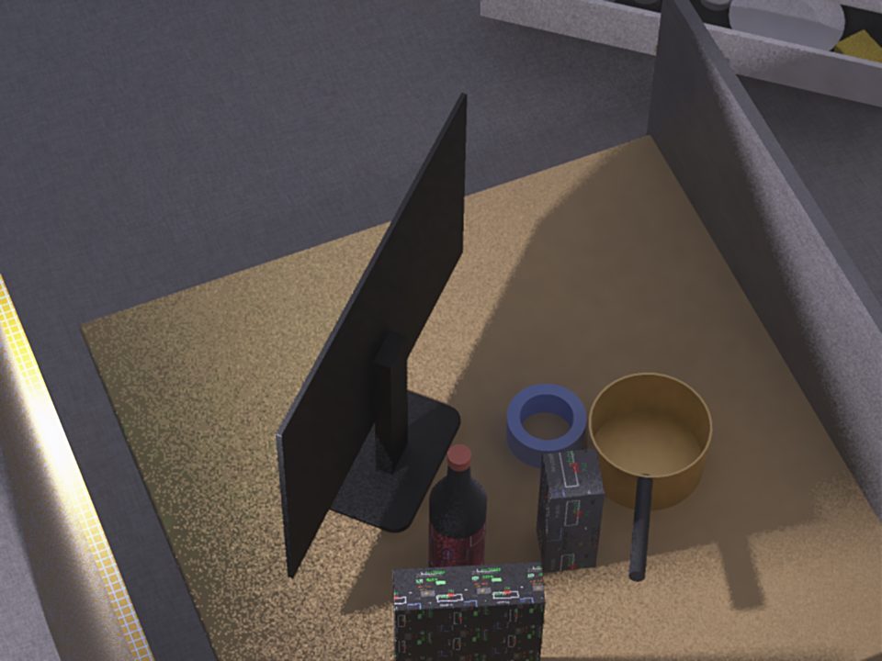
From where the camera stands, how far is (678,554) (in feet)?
11.540

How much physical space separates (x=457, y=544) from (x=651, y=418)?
41.5 centimetres

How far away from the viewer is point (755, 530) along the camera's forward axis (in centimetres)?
354.0

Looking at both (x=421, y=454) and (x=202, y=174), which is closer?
(x=421, y=454)

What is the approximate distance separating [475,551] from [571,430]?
0.876 ft

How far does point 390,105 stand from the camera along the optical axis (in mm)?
5022

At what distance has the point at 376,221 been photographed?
486.3 cm

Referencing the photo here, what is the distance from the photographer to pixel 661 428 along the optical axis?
362.7 centimetres

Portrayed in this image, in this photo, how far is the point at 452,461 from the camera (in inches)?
127.84

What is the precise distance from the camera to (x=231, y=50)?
509.8 cm

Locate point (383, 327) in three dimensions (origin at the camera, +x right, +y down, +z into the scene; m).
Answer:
(-0.075, -0.004, 3.352)

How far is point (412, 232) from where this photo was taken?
3.329 metres

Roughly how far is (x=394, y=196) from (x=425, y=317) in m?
1.356

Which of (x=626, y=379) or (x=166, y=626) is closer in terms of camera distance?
(x=626, y=379)

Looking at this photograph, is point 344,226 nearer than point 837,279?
No

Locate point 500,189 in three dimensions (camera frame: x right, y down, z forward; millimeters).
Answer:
(89, -213, 3867)

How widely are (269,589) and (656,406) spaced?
0.609 metres
